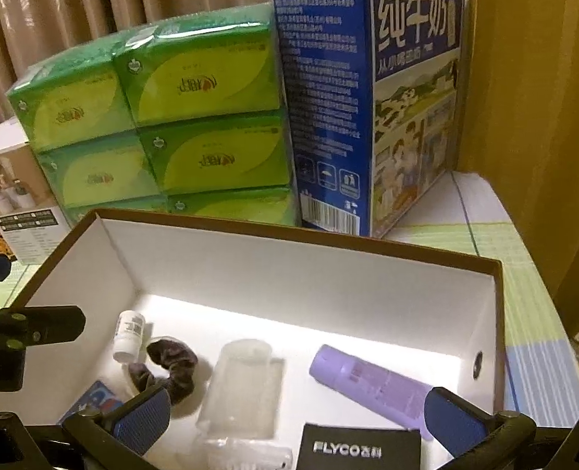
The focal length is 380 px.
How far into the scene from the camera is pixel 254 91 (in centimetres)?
30.5

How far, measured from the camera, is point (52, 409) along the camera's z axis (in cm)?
27.7

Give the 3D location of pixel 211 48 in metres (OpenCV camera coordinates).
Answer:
(-0.061, -0.149, 0.279)

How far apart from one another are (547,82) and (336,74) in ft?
1.085

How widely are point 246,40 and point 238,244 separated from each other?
0.159 metres

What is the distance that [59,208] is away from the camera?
1.291ft

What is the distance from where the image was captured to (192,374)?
1.025 ft

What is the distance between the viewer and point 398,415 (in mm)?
253

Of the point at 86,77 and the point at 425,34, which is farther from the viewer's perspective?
the point at 425,34

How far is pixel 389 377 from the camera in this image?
0.270 metres

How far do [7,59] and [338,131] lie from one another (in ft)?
4.562

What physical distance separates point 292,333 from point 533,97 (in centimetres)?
43.5

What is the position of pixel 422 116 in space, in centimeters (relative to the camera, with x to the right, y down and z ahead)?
(13.9, -12.9, 38.4)

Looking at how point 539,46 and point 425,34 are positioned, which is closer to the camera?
point 425,34

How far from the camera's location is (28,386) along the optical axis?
254 millimetres

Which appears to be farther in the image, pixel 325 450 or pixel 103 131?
pixel 103 131

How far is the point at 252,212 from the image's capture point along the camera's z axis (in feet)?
1.297

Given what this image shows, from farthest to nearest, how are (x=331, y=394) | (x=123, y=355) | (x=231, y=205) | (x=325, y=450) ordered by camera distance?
(x=231, y=205)
(x=123, y=355)
(x=331, y=394)
(x=325, y=450)

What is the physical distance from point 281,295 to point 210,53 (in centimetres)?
20.6

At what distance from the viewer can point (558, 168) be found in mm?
490

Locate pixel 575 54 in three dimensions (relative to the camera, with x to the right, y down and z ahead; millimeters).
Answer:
(370, -260, 374)

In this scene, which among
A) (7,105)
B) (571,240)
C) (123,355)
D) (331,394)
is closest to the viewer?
(331,394)

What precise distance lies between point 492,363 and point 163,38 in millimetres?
326
